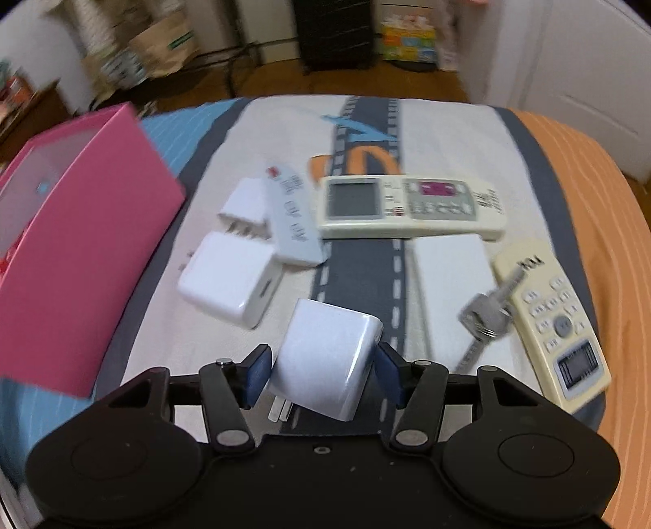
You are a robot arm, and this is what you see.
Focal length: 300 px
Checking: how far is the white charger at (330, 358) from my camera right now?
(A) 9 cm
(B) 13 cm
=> (B) 13 cm
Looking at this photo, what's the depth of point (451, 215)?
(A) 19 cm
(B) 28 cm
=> (A) 19 cm
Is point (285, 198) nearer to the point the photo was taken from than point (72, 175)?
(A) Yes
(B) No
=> (B) No
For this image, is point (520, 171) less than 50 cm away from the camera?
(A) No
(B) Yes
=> (B) Yes
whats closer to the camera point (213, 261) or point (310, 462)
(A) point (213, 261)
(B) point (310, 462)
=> (B) point (310, 462)
